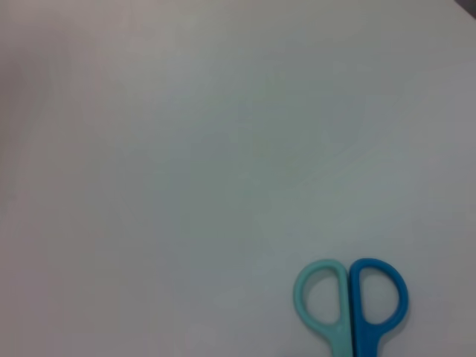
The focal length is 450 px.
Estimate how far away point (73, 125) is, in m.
0.27
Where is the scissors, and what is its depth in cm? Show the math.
Position in the image: (351, 327)
Opposite edges: (294, 307), (407, 307)
Size in pixels = 407 - 294 = 113 px
Physical size ≈ 5.3 cm
Depth = focal length · physical size / size in pixels = 450 · 5.3 / 113 = 21.1 cm
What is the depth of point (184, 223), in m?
0.25
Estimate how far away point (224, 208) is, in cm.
24.4
